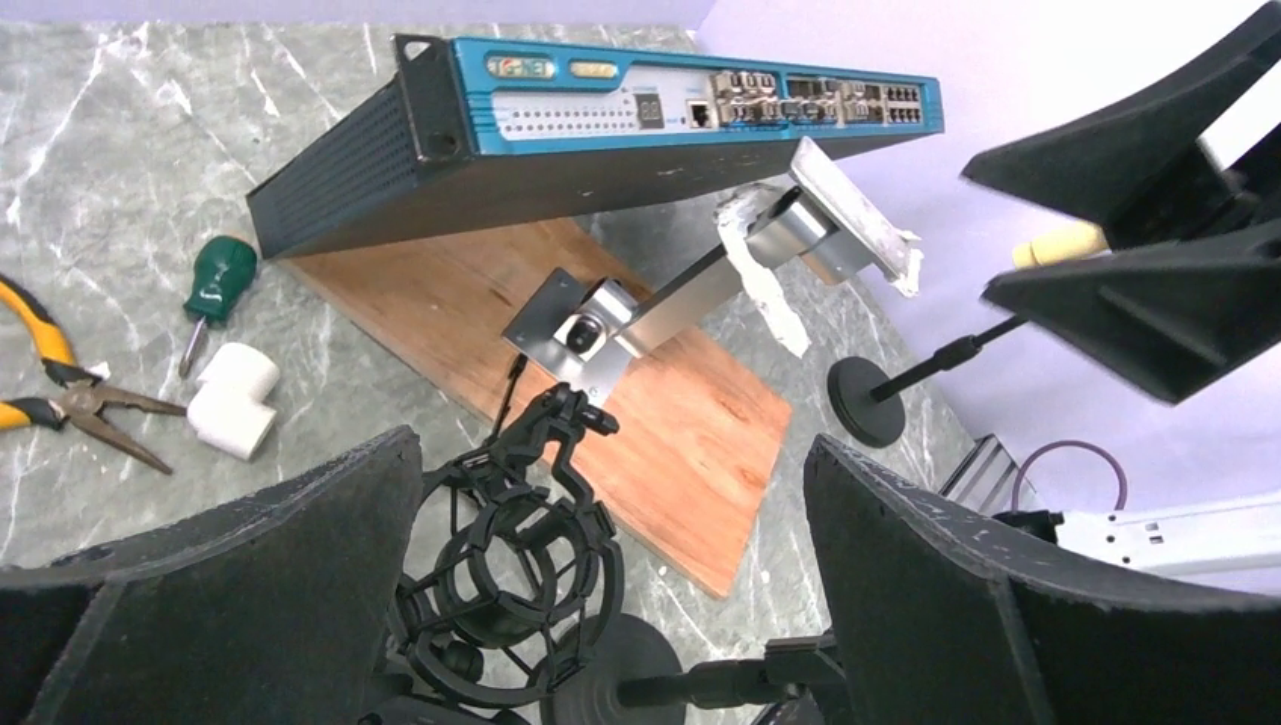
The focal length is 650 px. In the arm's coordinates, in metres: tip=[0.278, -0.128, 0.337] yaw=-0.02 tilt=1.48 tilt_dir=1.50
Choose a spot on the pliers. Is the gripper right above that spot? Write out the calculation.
Pliers: pixel (77, 407)
Where the gripper would land: (473, 558)
Error right in the picture ≈ -0.179 m
Error up in the picture ≈ 0.108 m
Picture right, in the arm's axes = (cos(yaw), sin(yaw)) = (cos(-0.02), sin(-0.02)) = (1.000, -0.020)
Picture up, in the arm's axes = (-sin(yaw), cos(yaw)) = (0.020, 1.000)
Move = error right × picture right + error up × picture up = -0.179 × (1.000, -0.020) + 0.108 × (0.020, 1.000) = (-0.177, 0.112) m
Goal = tip + move = (0.278, -0.128) + (-0.177, 0.112) = (0.101, -0.016) m
Length of the move = √((-0.177)² + 0.112²) = 0.209 m
Lined up (within 0.02 m)? 0.209 ≥ 0.02, so no
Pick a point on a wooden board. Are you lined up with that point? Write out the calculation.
Wooden board: pixel (434, 293)
Where the gripper would land: (473, 558)
Error right in the picture ≈ -0.006 m
Error up in the picture ≈ 0.258 m
Picture right, in the arm's axes = (cos(yaw), sin(yaw)) = (cos(-0.02), sin(-0.02)) = (1.000, -0.020)
Picture up, in the arm's axes = (-sin(yaw), cos(yaw)) = (0.020, 1.000)
Move = error right × picture right + error up × picture up = -0.006 × (1.000, -0.020) + 0.258 × (0.020, 1.000) = (-0.001, 0.258) m
Goal = tip + move = (0.278, -0.128) + (-0.001, 0.258) = (0.277, 0.130) m
Length of the move = √((-0.001)² + 0.258²) = 0.258 m
Lined up (within 0.02 m)? 0.258 ≥ 0.02, so no
